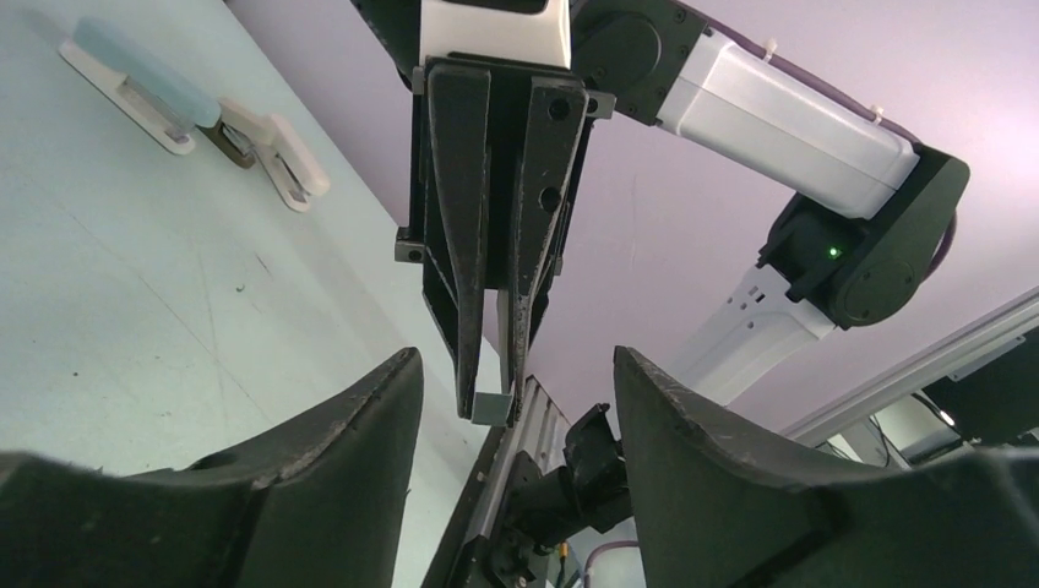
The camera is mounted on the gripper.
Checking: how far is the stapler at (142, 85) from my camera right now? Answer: 0.40 m
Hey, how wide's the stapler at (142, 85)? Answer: 0.05 m
